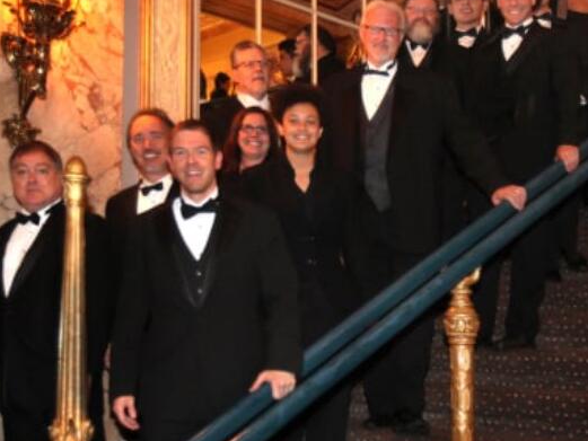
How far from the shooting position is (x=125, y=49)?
5.15 metres

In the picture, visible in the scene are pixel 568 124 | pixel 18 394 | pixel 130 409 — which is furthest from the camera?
pixel 568 124

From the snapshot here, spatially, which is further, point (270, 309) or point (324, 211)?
point (324, 211)

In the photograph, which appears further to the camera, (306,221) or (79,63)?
(79,63)

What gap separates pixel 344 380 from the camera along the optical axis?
3505 mm

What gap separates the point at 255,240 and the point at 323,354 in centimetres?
39

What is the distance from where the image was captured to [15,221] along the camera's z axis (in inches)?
152

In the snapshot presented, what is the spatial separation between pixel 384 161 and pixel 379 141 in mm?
83

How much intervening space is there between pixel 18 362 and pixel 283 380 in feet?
4.08

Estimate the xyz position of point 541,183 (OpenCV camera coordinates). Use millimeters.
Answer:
(833, -125, 3624)

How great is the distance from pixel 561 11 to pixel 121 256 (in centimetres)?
294

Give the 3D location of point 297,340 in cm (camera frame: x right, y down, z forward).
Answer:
(1, 32, 287)

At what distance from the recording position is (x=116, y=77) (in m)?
5.08

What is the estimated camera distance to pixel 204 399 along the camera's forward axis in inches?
114

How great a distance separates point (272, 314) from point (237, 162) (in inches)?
36.8

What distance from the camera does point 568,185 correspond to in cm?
373

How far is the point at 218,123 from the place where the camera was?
4.22 m

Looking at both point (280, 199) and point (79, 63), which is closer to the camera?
point (280, 199)

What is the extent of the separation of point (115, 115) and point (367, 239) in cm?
166

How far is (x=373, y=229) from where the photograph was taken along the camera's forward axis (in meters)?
3.92

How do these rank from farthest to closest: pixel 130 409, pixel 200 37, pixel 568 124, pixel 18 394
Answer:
pixel 200 37, pixel 568 124, pixel 18 394, pixel 130 409

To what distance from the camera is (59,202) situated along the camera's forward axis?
386 centimetres

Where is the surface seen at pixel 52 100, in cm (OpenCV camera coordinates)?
(-106, -52, 482)
